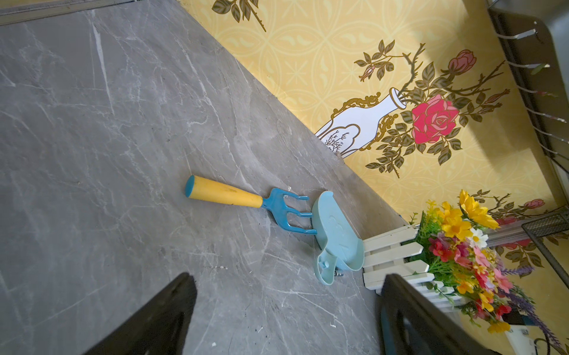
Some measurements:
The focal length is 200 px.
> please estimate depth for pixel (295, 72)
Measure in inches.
19.0in
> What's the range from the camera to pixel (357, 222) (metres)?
0.483m
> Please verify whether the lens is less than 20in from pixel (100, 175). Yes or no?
yes
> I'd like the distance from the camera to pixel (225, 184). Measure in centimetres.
28.3cm
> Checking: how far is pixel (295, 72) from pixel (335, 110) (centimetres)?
13.8cm
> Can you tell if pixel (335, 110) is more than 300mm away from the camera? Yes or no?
yes
